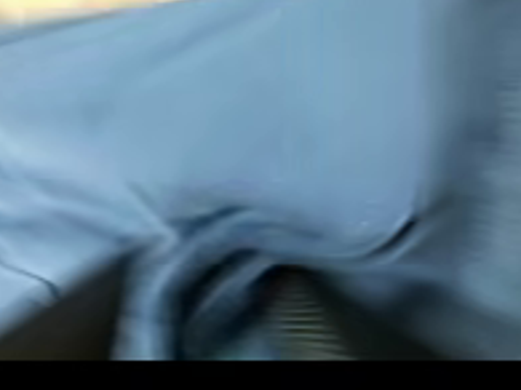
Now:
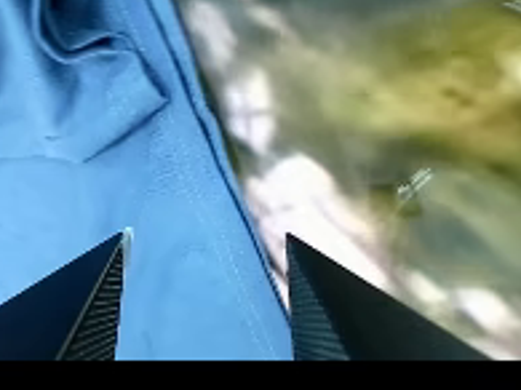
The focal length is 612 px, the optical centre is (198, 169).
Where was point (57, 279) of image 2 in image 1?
on the gripper
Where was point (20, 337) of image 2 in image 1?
on the gripper
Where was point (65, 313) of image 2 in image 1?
on the gripper
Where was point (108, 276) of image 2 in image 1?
on the gripper
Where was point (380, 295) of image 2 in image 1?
on the gripper
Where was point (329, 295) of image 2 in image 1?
on the gripper
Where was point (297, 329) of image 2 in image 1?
on the gripper
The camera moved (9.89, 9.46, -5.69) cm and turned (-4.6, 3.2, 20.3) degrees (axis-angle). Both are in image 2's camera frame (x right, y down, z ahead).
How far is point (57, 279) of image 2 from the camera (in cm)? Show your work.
Same point in image 1: it moves with the camera, so can't triangulate
Estimated depth ≈ 15.6 cm
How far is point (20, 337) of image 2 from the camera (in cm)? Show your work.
Same point in image 1: it moves with the camera, so can't triangulate
Estimated depth ≈ 12.7 cm
